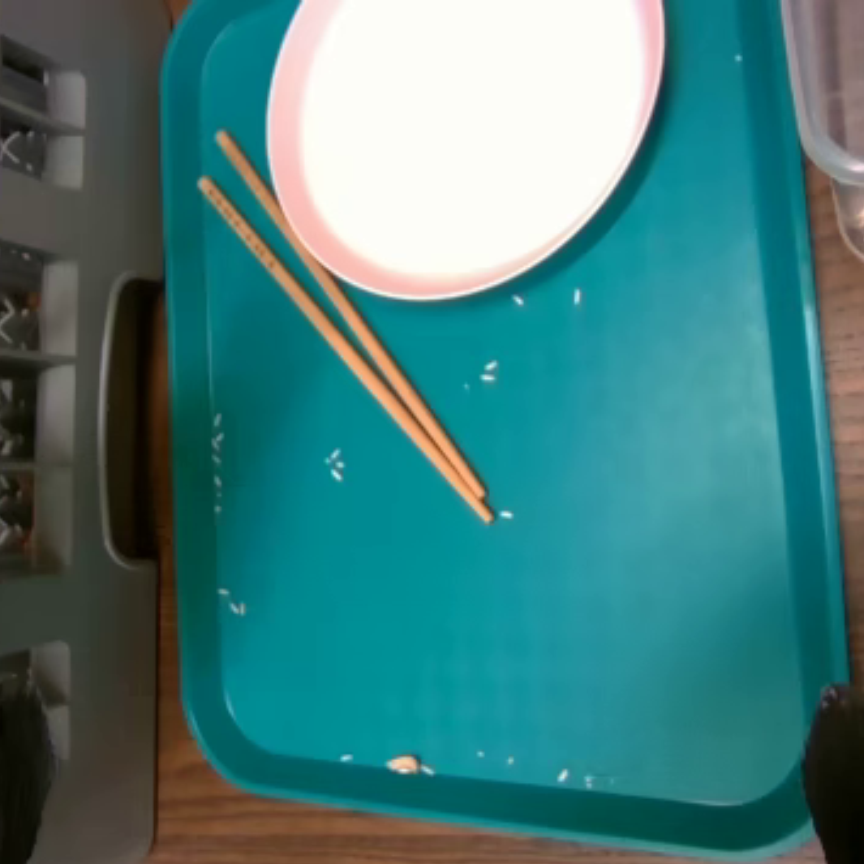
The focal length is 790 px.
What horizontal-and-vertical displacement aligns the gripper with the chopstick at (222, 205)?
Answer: left: 108 mm; up: 9 mm
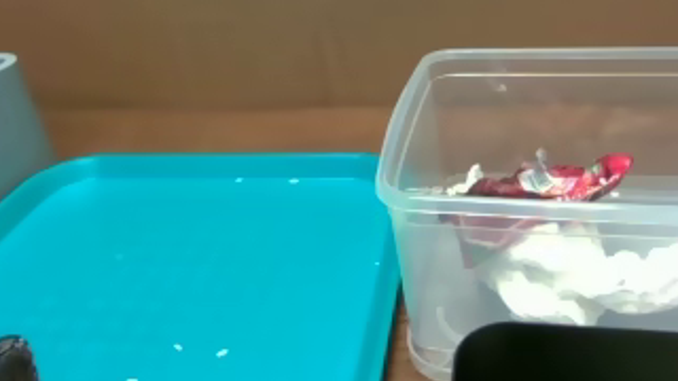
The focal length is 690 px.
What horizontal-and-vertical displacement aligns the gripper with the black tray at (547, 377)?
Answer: right: 82 mm; down: 162 mm
